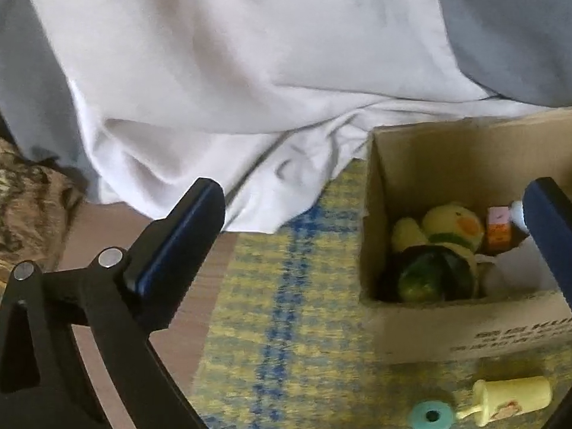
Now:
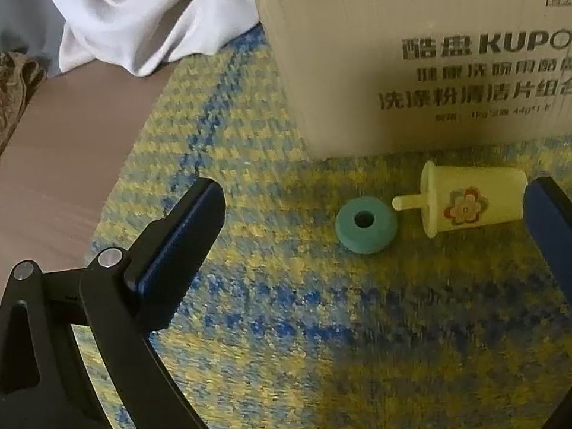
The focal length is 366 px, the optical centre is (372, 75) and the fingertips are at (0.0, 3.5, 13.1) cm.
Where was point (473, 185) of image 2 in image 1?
[513, 399]
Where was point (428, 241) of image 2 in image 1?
[477, 427]
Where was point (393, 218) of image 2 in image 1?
[455, 417]
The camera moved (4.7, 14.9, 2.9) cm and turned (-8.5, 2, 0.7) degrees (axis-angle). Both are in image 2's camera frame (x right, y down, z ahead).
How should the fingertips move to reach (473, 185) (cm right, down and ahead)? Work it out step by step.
Same point in image 1: (513, 399)
Lens distortion: too large to triangulate
Depth by eye ≈ 17.9 cm
Right of the camera ≈ 5.2 cm
Down from the camera ≈ 5.7 cm
Offset = (right, down, depth) - fingertips = (5.2, 5.7, 17.9) - (0.0, 3.5, 13.1) = (5.2, 2.2, 4.8) cm
Between the fingers? no
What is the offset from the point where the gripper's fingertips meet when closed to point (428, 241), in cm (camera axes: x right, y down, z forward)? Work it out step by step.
Same point in image 1: (477, 427)
Lens distortion: too large to triangulate
Depth by eye ≈ 19.1 cm
Right of the camera ≈ 3.1 cm
Down from the camera ≈ 9.4 cm
Offset = (right, down, depth) - fingertips = (3.1, 9.4, 19.1) - (0.0, 3.5, 13.1) = (3.1, 5.9, 6.0) cm
Between the fingers? no
